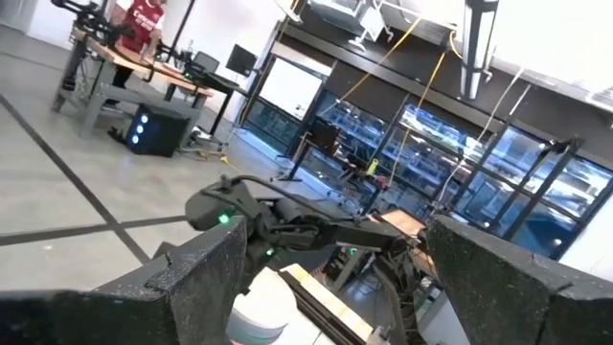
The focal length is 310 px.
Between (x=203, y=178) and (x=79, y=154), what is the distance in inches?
44.60

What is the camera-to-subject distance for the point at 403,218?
2.54 meters

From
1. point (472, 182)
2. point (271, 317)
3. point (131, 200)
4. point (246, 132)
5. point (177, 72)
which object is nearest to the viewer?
point (271, 317)

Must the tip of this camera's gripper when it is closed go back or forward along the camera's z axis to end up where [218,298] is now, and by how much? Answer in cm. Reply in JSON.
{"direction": "back", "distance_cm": 2.8}

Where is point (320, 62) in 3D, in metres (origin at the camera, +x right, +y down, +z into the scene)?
(0.165, -1.731, 4.766)

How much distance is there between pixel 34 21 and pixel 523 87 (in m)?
6.62

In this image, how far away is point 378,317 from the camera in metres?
2.39

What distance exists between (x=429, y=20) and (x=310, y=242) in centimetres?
429.6

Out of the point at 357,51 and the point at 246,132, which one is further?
the point at 246,132

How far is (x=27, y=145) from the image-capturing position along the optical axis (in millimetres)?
2268

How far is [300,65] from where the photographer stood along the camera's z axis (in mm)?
4760

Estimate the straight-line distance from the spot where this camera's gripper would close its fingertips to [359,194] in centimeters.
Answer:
460.9

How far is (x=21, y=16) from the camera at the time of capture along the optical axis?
4.06 metres

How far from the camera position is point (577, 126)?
397.0cm

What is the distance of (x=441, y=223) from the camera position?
0.10m

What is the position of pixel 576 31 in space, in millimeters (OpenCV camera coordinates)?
(2521, -1364, 2907)

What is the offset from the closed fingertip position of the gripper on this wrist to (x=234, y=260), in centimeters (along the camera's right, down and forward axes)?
(-3.3, 0.6, -1.7)

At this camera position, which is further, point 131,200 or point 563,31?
point 563,31

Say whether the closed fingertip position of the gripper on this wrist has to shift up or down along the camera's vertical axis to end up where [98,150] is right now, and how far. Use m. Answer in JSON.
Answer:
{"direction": "up", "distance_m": 0.236}

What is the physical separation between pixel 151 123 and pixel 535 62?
4.38m

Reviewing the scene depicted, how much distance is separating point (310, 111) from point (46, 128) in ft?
10.38

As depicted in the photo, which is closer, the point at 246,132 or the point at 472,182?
the point at 472,182

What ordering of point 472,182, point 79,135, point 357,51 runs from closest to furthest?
point 79,135
point 472,182
point 357,51

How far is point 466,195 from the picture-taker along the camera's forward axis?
4.18 m

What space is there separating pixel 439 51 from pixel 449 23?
56.1 centimetres

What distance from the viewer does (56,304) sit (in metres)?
0.04

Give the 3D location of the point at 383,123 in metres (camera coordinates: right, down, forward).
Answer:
(1.077, -0.760, 4.521)
